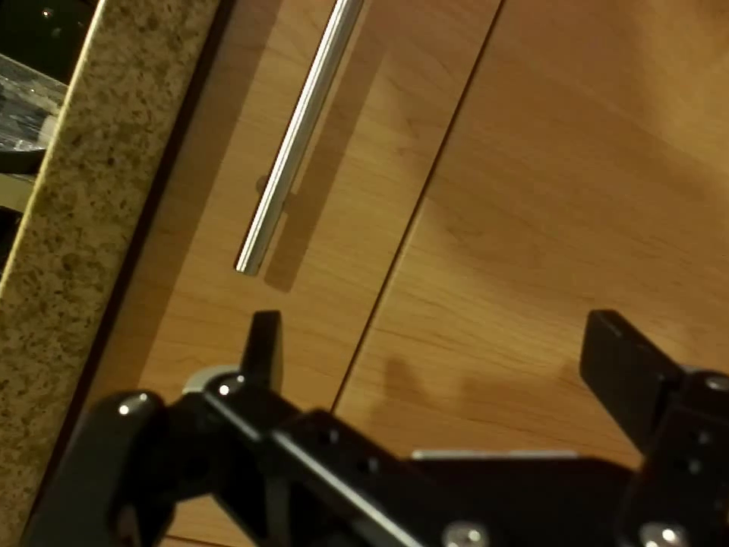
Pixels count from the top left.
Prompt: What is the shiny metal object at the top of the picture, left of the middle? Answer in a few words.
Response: A metal bar handle

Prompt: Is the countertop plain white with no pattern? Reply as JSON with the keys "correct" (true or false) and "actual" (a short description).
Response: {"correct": false, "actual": "brownish with dark speckles"}

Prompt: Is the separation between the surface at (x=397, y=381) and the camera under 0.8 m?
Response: yes

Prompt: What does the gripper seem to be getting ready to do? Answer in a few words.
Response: Possibly open a drawer

